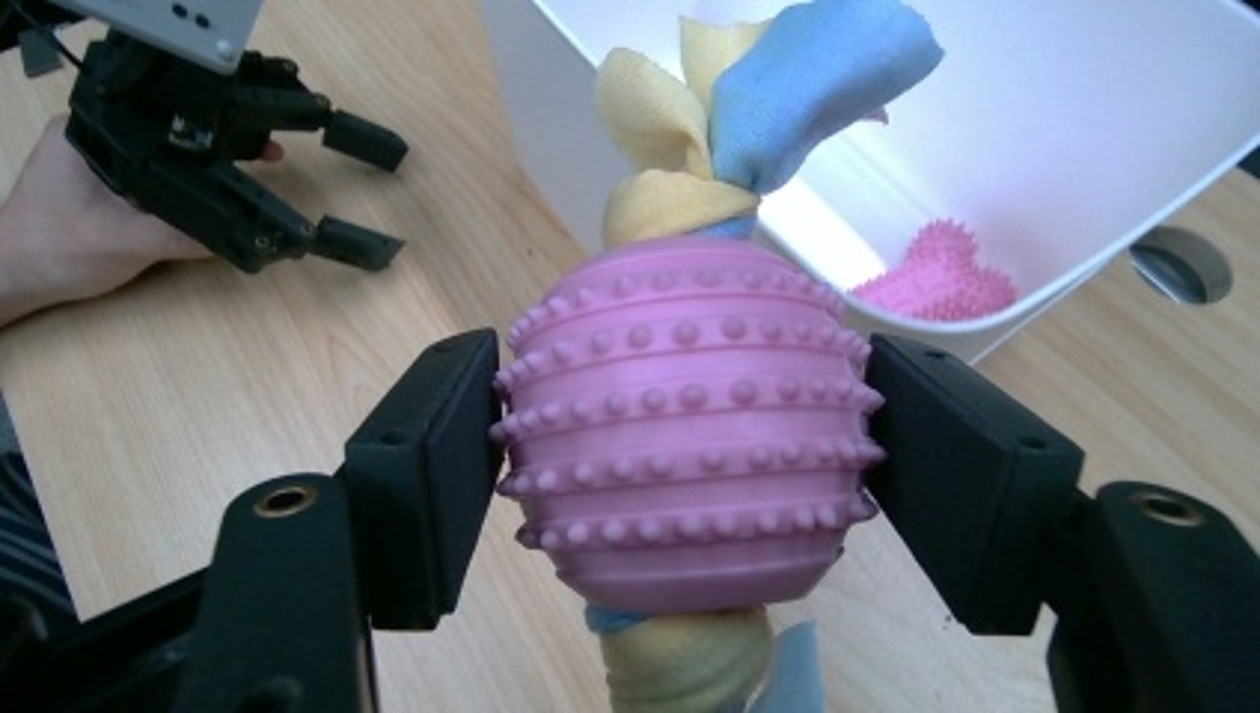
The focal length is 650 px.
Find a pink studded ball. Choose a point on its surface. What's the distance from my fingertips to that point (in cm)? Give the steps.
Where the fingertips would meet: pixel (679, 405), depth ≈ 11.2 cm
Pink studded ball: pixel (687, 399), depth ≈ 7.6 cm
Ahead = object depth − fingertip depth = 7.6 − 11.2 = -3.6 cm
Right of the fingertips ≈ -0.2 cm
Down from the fingertips ≈ -0.3 cm
Distance = √(ahead² + right² + down²) = √((-3.6)² + (-0.2)² + (-0.3)²) = 3.6 cm
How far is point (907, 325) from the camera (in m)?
0.143
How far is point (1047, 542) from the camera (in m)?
0.072
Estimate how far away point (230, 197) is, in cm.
27.5
